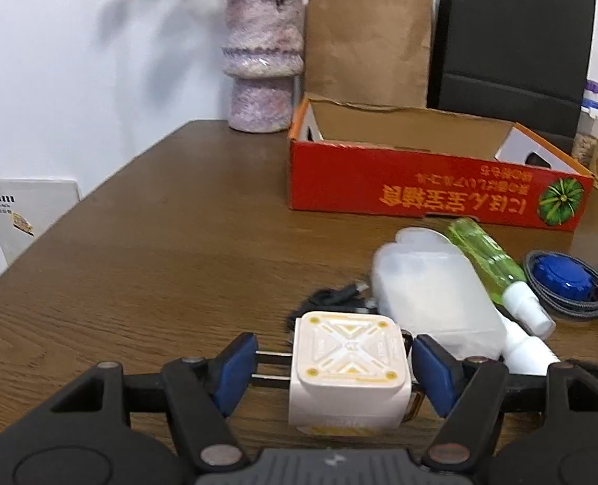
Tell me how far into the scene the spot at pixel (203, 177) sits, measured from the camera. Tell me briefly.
Depth: 45.5 cm.

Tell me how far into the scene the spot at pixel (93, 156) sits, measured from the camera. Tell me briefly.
Depth: 80.9 cm.

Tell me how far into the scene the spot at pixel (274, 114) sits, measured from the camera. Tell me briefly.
Depth: 60.7 cm.

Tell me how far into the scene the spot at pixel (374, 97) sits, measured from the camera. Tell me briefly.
Depth: 59.4 cm.

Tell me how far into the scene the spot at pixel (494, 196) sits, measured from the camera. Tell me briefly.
Depth: 35.2 cm.

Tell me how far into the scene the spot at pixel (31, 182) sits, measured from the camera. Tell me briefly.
Depth: 85.7 cm.

